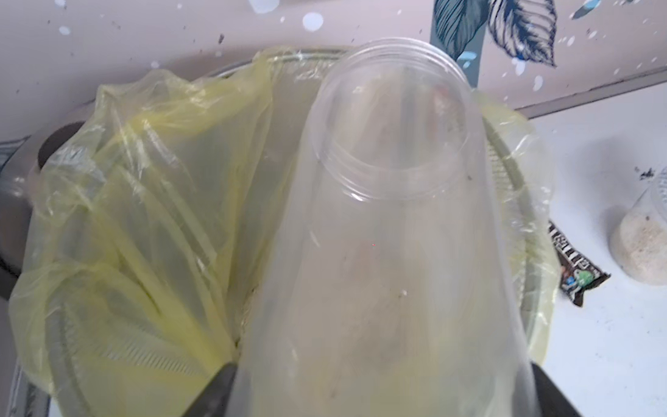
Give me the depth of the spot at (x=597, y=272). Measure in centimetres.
The spot at (x=597, y=272) sits about 46.7 cm away.

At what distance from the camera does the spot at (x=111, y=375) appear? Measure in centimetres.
Roughly 22.9 cm from the viewpoint.

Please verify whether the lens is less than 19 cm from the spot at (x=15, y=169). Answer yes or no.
No.

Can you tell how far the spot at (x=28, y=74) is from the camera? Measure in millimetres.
425 mm from the camera.

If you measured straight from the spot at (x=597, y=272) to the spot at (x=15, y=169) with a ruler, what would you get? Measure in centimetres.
60.6 cm

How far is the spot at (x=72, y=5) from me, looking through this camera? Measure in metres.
Somewhere near 0.382 m.

